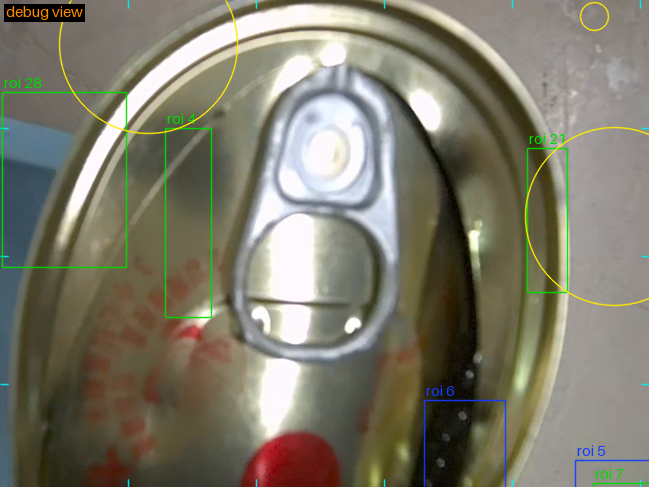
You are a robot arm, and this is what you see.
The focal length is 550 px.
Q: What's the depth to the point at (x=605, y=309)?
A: ~24.6cm.
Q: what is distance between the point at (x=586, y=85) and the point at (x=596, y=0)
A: ~3.0cm.
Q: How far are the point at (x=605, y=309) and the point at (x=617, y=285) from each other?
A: ~1.0cm.
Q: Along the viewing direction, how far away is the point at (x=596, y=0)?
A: ~23.4cm.
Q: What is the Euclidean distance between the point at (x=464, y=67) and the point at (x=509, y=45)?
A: ~17.7cm.
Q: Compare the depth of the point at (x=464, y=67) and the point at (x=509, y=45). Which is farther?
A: The point at (x=509, y=45).
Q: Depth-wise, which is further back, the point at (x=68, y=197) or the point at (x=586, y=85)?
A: The point at (x=586, y=85).
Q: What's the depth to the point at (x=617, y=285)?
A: ~24.6cm.
